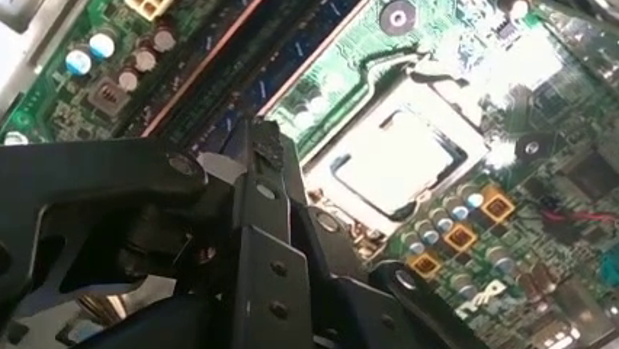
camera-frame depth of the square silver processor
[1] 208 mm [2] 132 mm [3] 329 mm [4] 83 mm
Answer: 1
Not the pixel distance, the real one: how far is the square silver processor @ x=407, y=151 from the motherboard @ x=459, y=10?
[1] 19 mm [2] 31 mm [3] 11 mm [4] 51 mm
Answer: 4
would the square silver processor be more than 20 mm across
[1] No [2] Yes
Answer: 2
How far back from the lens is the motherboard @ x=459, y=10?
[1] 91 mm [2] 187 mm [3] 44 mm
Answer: 2
